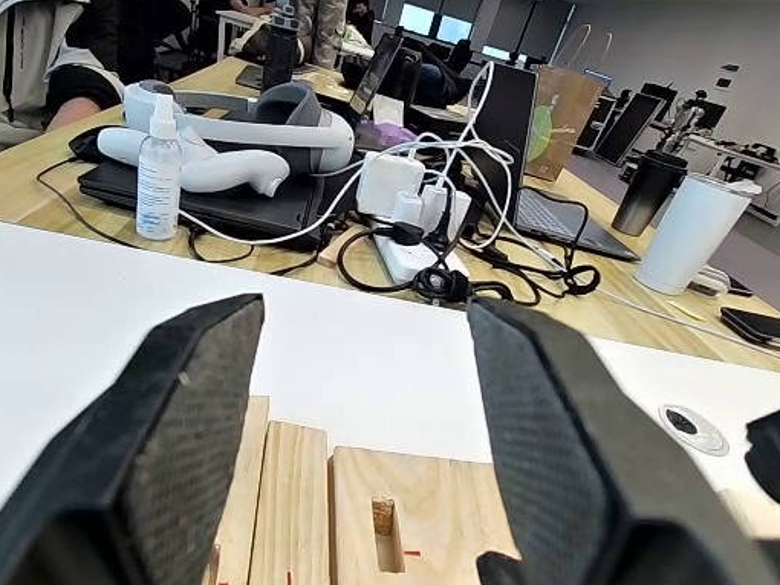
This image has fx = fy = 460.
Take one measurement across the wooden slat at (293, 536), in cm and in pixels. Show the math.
Actual span ≈ 3.4 cm
Edges: (254, 536), (328, 536)
Span in pixels = 328 - 254 = 74 px
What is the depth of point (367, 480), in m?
0.249
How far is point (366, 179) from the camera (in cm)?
58.5
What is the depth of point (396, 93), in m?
1.084
